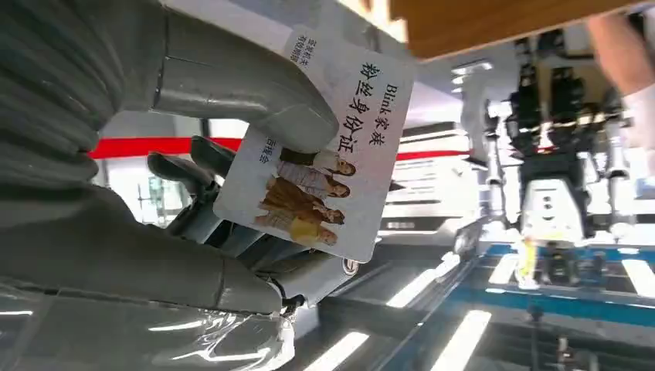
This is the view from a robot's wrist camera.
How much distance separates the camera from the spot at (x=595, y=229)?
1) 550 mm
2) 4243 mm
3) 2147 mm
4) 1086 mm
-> 3)
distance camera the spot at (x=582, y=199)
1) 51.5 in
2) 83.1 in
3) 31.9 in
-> 2)
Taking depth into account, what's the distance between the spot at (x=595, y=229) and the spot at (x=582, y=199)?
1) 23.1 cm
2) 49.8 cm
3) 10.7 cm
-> 1)
